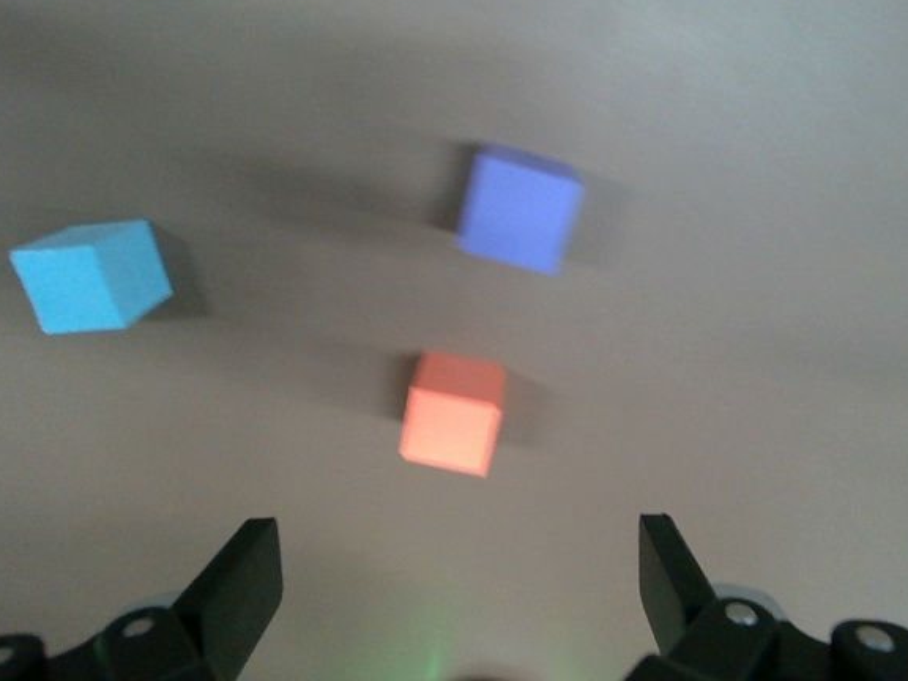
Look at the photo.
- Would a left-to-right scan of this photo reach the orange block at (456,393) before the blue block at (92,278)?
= no
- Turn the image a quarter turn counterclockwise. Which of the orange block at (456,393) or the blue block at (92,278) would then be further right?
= the orange block
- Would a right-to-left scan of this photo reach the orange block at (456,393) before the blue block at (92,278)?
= yes
